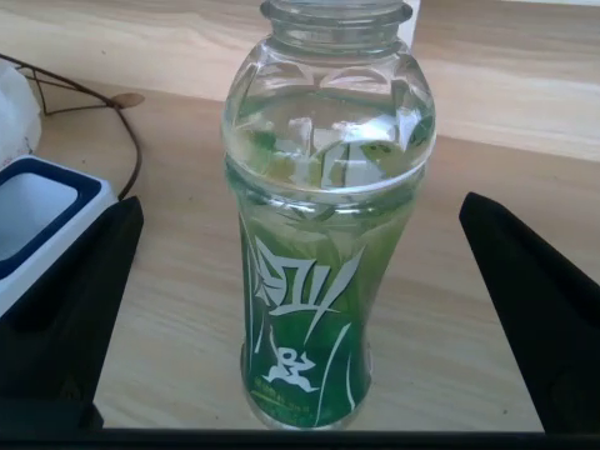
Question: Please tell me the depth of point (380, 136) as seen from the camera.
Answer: Somewhere near 10.1 cm.

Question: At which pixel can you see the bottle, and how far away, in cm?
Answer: (321, 250), 12.0 cm

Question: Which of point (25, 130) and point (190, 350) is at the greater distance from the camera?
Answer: Looks like point (25, 130).

